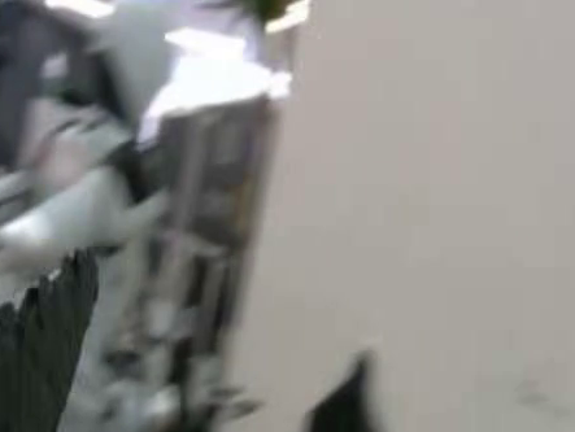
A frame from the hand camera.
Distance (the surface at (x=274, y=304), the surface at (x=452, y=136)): 0.75 meters.
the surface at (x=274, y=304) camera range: 2.02 meters.
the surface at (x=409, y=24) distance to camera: 1.74 meters.
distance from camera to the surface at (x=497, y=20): 1.48 meters.
